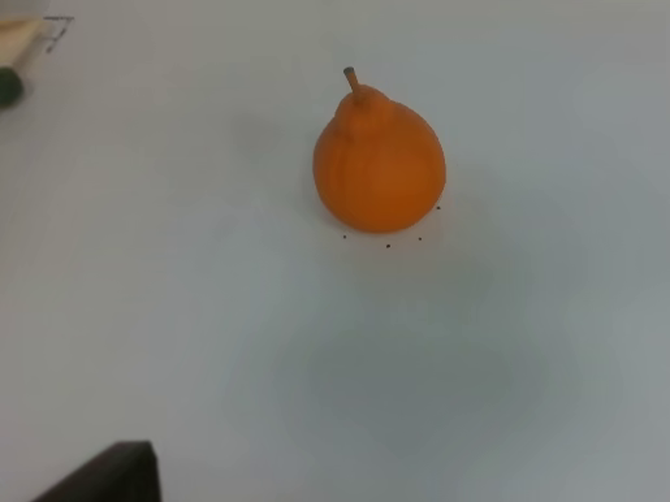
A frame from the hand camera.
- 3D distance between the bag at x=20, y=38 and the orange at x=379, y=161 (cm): 33.0
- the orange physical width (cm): 8.0
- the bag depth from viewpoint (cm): 59.6
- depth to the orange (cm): 45.3
